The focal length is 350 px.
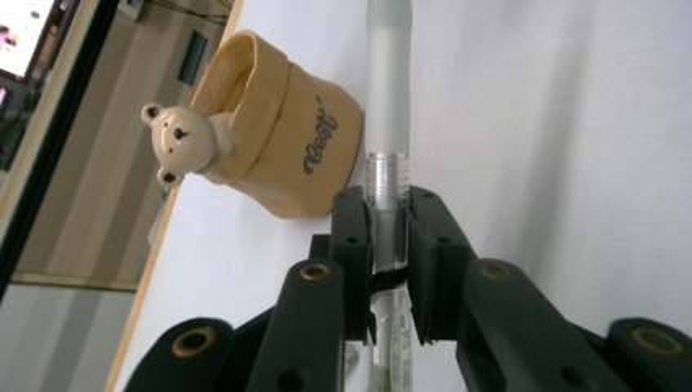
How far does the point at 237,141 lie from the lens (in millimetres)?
156

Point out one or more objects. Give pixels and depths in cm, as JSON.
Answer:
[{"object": "bear cup", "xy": [273, 139], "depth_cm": 16.6}, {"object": "pen", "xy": [390, 98], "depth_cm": 9.5}]

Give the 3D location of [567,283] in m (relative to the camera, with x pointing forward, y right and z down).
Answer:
(0.118, 0.075, 0.030)

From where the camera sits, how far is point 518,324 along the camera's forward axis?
2.20 inches

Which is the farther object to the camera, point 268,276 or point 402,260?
point 268,276

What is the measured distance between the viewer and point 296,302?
0.205 feet

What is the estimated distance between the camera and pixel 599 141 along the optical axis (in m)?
0.123

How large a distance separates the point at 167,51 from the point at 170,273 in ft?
4.139

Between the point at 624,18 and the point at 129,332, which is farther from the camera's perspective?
the point at 129,332

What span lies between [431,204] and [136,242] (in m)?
1.426

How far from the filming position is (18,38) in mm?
1243

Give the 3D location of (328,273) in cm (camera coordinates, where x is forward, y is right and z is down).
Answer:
(7.1, -0.3, 1.6)

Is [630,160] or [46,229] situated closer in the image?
[630,160]

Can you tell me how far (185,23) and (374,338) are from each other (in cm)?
159.3

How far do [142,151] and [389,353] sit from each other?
1.422 m

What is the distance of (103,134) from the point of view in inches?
46.69

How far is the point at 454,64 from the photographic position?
0.178 metres

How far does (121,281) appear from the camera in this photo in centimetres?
124.9
